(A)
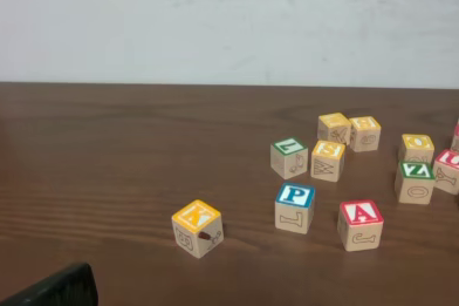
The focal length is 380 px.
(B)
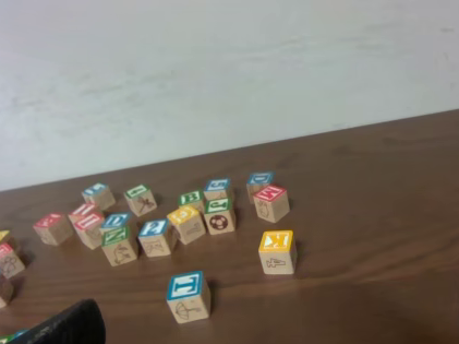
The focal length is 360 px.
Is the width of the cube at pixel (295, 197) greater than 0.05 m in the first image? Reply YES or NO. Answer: NO
